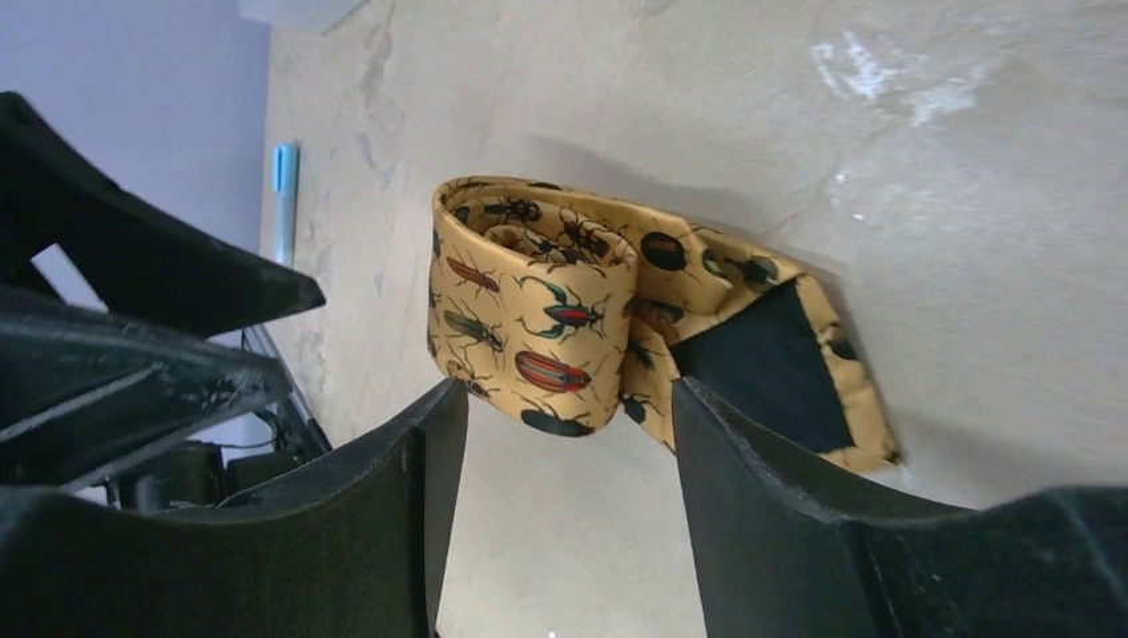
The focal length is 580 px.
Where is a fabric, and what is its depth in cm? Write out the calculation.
Location: (597, 298)
Edges: (428, 292), (853, 348)
Apparent span = sqrt((853 - 428)^2 + (348 - 292)^2) = 429 px
True span ≈ 14.1 cm
Distance = focal length * true span / apparent span = 580 * 14.1 / 429 = 19.1 cm
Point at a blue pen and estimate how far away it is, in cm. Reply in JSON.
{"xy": [287, 149], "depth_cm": 51.6}
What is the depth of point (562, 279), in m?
0.17
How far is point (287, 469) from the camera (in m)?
0.49
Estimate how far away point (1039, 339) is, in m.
0.12
